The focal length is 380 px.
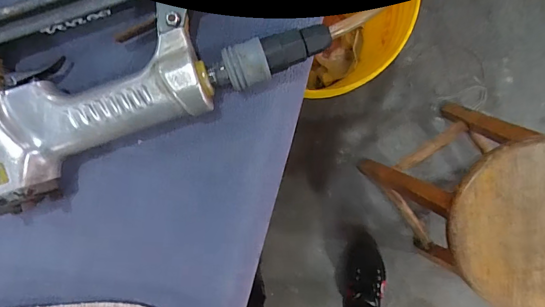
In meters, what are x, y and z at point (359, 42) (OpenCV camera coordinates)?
(0.209, -0.268, 0.904)

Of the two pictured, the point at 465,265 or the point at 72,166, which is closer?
the point at 72,166

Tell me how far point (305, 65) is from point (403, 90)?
2.502ft

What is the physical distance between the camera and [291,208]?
0.986 m

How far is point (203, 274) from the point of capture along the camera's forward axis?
286 millimetres

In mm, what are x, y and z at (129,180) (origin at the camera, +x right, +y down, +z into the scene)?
(-105, 20, 275)

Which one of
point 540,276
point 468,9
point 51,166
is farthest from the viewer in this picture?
point 468,9

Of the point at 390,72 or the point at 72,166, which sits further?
the point at 390,72

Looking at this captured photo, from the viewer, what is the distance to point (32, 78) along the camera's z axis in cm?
24.9

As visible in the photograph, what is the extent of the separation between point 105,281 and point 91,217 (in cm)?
5.1

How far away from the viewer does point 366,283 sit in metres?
0.970

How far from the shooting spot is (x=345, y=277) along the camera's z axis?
100.8cm

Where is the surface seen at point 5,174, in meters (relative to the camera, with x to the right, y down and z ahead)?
(-0.166, 0.013, 0.234)

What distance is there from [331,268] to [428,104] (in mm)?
503

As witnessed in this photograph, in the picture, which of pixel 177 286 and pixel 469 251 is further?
pixel 469 251

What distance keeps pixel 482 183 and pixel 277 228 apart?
0.561m

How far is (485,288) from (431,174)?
0.527 metres

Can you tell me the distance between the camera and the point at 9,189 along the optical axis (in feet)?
0.771

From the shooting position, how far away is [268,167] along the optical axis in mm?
282

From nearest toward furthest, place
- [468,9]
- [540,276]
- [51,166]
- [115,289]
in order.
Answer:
[51,166], [115,289], [540,276], [468,9]

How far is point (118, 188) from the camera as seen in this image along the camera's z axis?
0.276 metres

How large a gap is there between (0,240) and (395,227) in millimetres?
899

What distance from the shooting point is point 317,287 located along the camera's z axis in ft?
3.392
